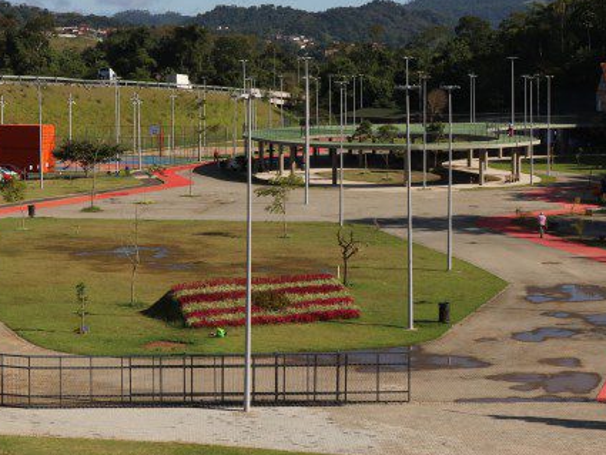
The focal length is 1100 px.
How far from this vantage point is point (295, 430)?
3472 cm

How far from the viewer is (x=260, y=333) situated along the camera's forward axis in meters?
49.0

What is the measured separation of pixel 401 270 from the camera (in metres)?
65.0

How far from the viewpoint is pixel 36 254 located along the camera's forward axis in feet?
224

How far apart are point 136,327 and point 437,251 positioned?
28.0 metres

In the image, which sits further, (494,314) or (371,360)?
(494,314)

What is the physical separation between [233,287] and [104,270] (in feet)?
46.9

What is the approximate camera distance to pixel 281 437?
33.8 meters

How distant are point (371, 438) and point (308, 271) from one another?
30523 mm

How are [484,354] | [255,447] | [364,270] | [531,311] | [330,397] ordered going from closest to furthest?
[255,447], [330,397], [484,354], [531,311], [364,270]

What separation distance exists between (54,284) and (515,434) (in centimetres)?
3097

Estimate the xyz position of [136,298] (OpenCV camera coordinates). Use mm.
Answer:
(-8398, 3602, 55172)

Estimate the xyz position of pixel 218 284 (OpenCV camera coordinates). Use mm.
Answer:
(-3991, 2697, 52107)

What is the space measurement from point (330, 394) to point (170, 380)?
613 centimetres

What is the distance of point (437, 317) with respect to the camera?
52367 millimetres

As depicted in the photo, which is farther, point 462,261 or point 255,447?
point 462,261

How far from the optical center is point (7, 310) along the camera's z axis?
170ft

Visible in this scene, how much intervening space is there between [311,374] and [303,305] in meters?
10.1

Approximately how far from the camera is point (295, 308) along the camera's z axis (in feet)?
168

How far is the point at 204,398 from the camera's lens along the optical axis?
38738 mm

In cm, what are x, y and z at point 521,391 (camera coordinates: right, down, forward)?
(775, 585, 4083)

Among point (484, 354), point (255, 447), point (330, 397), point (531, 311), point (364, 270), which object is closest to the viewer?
point (255, 447)

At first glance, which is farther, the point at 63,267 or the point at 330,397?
the point at 63,267
